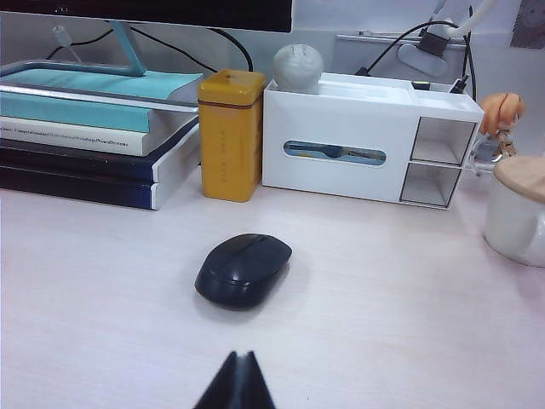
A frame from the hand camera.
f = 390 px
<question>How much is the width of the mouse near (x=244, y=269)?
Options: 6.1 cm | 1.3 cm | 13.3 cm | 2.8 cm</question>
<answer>6.1 cm</answer>
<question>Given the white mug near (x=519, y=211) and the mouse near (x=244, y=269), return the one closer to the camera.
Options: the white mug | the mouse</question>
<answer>the mouse</answer>
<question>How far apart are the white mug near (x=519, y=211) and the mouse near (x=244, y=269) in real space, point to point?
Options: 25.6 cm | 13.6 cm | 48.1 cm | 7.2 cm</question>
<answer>25.6 cm</answer>
